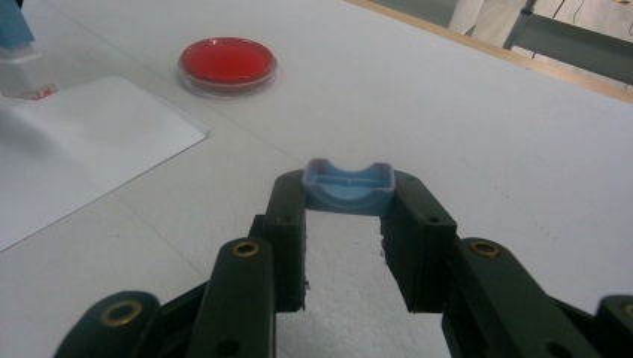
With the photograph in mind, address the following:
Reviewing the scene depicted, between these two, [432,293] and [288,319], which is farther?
[288,319]

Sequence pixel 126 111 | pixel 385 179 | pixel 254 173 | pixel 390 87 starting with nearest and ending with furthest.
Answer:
pixel 385 179 → pixel 254 173 → pixel 126 111 → pixel 390 87

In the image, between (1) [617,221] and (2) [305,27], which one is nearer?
(1) [617,221]

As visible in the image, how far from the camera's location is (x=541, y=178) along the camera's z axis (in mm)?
229

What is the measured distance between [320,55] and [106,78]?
18.8cm

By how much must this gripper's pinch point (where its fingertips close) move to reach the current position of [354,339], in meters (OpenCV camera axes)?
(0.008, 0.062, 0.026)

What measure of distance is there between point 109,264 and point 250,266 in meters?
0.121

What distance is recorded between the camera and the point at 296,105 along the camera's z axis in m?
0.258

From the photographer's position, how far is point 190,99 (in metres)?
0.249

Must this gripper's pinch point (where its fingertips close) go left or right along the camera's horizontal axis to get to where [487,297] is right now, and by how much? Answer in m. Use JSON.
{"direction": "right", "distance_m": 0.021}

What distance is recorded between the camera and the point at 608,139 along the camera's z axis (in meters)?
0.274

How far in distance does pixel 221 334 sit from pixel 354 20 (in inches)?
16.52

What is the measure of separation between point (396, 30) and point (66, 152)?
35.6cm

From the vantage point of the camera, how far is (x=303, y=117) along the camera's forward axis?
24.8 centimetres

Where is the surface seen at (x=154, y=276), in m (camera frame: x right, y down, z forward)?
(-0.074, 0.045, 0.148)

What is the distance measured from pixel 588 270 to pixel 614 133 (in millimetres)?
177

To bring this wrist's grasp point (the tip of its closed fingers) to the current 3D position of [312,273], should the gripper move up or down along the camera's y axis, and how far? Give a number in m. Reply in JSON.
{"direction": "down", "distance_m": 0.040}

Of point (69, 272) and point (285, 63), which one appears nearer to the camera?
point (69, 272)

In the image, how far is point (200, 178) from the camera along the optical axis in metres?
0.193

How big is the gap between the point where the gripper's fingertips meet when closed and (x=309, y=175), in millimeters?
18

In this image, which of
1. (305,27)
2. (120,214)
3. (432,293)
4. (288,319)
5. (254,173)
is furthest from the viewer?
(305,27)

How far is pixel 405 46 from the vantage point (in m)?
0.359

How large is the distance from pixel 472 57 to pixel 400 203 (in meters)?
0.342

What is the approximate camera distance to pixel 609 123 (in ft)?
0.963

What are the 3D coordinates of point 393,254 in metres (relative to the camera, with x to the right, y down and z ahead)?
(0.022, 0.021, 0.090)

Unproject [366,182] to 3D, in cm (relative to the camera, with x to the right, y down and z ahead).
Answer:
(1.5, 0.1, 9.6)

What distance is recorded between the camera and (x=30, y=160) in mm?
186
